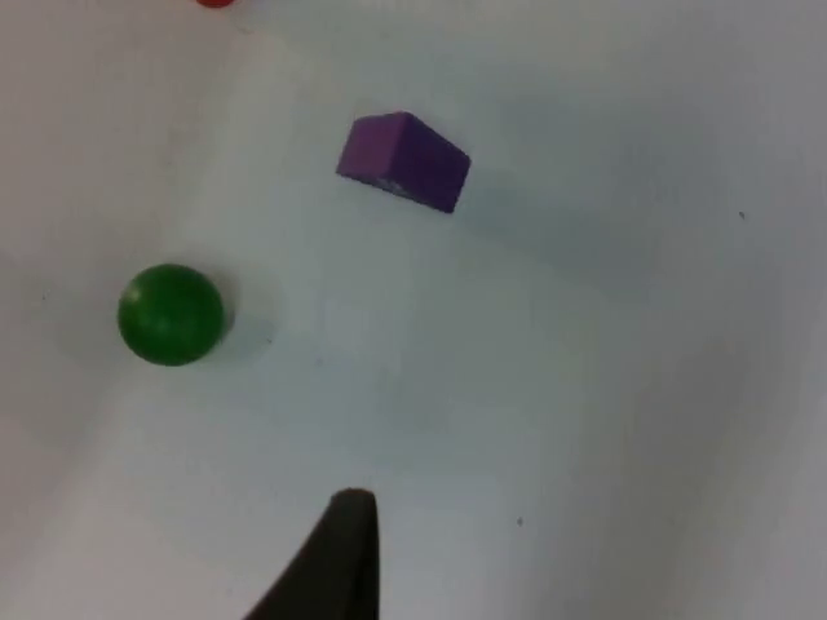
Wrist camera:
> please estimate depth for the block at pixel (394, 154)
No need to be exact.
13 inches
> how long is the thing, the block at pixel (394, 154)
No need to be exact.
2 inches
